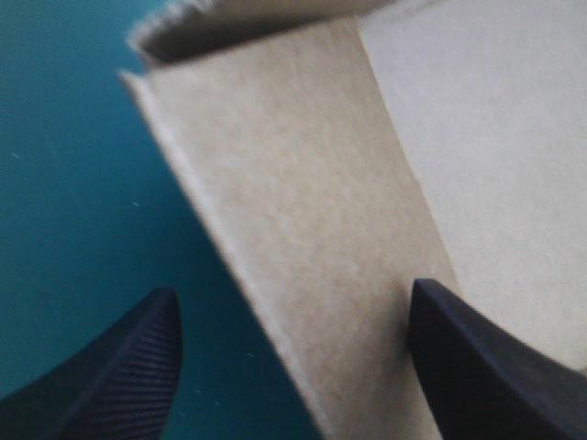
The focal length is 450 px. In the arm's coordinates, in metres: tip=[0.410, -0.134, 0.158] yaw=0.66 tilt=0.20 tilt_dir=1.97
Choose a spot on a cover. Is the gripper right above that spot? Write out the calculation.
Cover: pixel (293, 174)
Where the gripper would land: (295, 316)
Offset right in the image: about -0.001 m
Offset up in the image: about 0.040 m
Image right, in the arm's axes = (cos(yaw), sin(yaw)) = (cos(0.66), sin(0.66)) = (0.790, 0.613)
Image up, in the arm's axes = (-sin(yaw), cos(yaw)) = (-0.613, 0.790)
Move = offset right * image right + offset up * image up = -0.001 * (0.790, 0.613) + 0.040 * (-0.613, 0.790) = (-0.025, 0.031) m
New position = tip + move = (0.410, -0.134) + (-0.025, 0.031) = (0.385, -0.103) m
Distance to move = sqrt((-0.025)^2 + 0.031^2) = 0.040 m
Lined up (within 0.02 m)? 0.040 >= 0.02, so no
